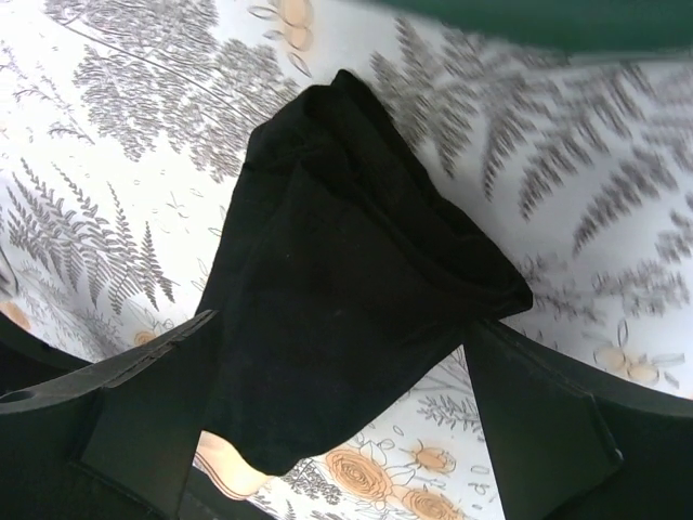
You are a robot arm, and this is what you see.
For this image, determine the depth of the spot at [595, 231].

4.8 inches.

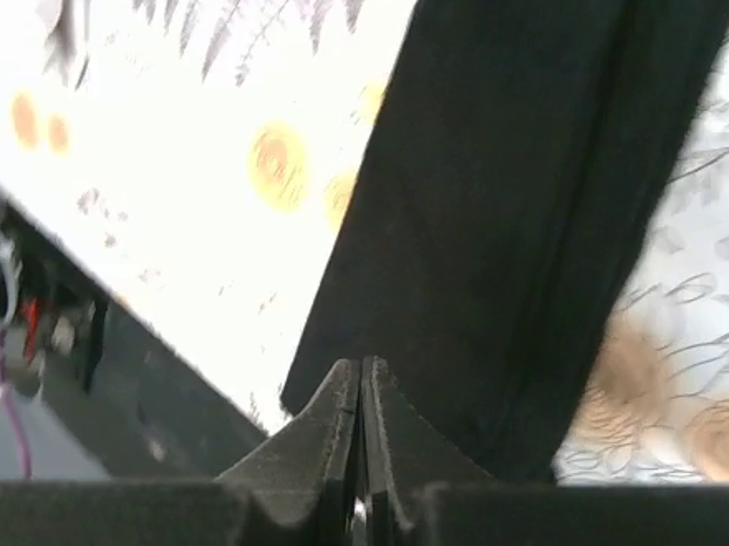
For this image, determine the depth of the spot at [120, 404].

14.8 inches.

